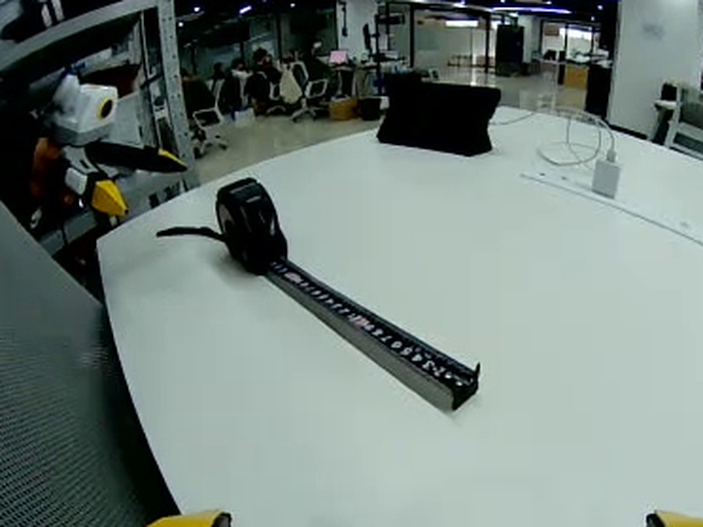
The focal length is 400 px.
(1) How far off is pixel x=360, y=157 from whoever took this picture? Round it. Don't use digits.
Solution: Seventy-two centimetres
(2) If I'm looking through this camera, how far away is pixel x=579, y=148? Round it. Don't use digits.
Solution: Seventy-three centimetres
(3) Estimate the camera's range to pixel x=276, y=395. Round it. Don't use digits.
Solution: Twenty-six centimetres
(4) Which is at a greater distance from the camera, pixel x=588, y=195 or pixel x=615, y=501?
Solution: Pixel x=588, y=195
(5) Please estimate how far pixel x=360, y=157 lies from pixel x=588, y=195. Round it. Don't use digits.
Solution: Forty centimetres
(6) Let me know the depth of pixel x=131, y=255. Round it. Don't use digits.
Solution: Fifty-one centimetres
